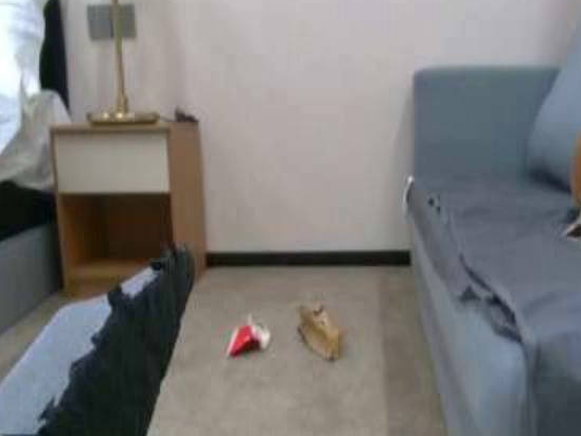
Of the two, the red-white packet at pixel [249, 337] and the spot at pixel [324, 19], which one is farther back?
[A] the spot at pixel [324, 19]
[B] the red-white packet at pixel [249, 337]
A
